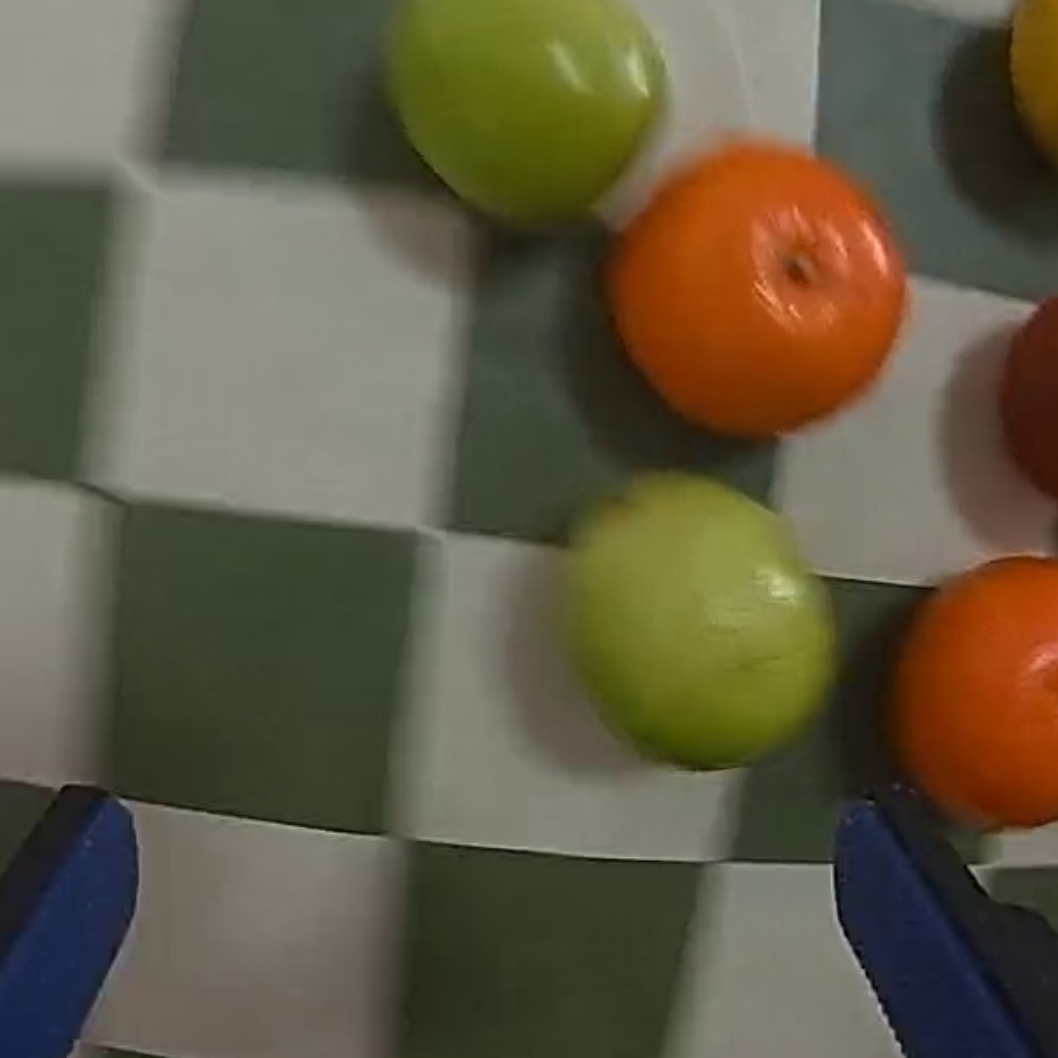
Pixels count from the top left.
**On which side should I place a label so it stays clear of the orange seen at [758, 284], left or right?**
left

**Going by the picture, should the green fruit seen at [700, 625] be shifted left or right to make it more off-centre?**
right

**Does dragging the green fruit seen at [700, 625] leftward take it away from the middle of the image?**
no

